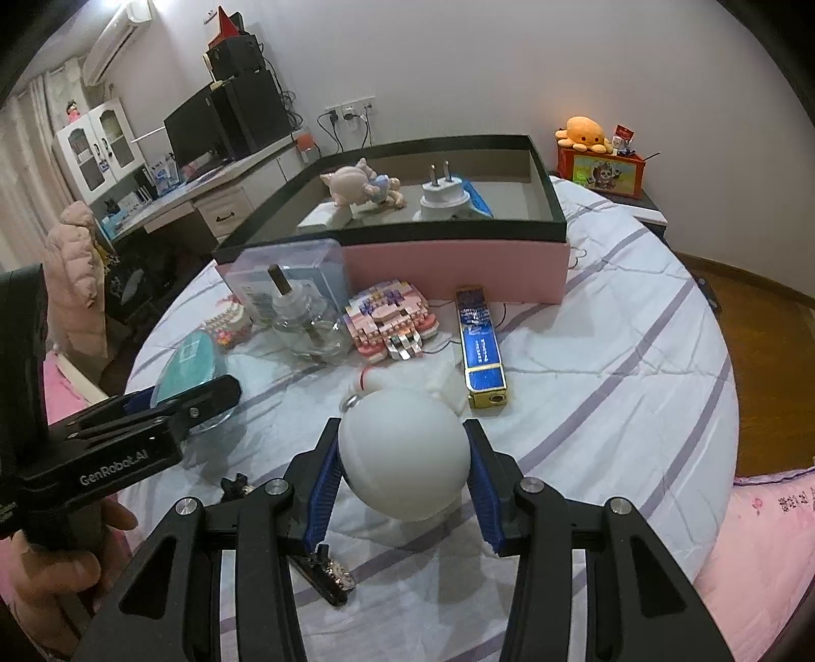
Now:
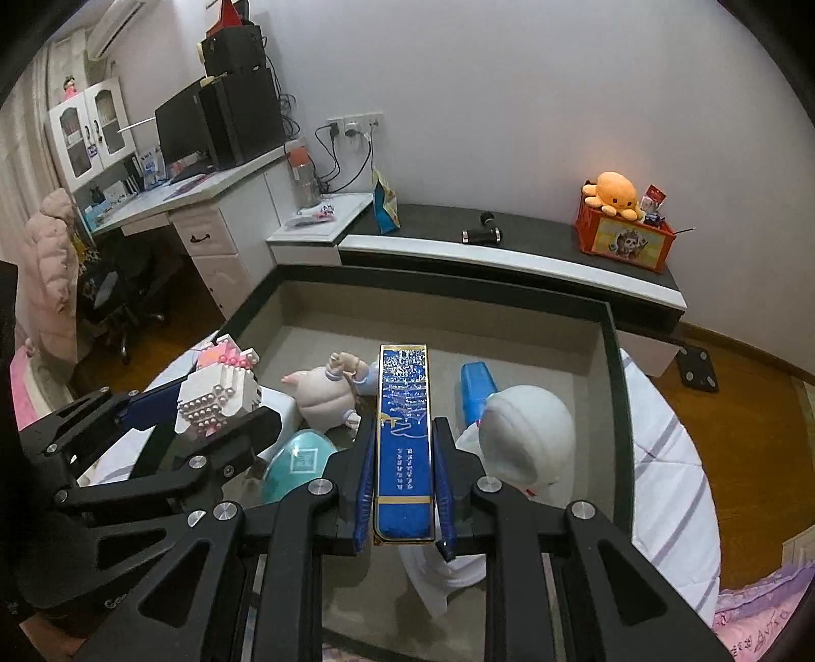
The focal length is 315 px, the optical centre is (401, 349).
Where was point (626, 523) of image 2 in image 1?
[547, 181]
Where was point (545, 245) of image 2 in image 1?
hidden
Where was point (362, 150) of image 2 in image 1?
[360, 130]
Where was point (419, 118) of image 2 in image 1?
[406, 96]
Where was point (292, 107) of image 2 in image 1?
[293, 101]
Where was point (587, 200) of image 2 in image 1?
[560, 142]
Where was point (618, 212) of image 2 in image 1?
[587, 147]
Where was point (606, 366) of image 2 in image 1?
[532, 160]
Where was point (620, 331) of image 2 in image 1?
hidden
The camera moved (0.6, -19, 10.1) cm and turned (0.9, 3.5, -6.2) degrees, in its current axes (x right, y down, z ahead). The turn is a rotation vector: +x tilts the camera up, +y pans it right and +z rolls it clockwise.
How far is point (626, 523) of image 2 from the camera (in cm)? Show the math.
In image 1: (547, 181)
Lens distortion: too large to triangulate
Estimated depth ≈ 10.0 cm
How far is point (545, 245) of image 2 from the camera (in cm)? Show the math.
In image 1: hidden, so can't triangulate
Estimated depth ≈ 88.7 cm
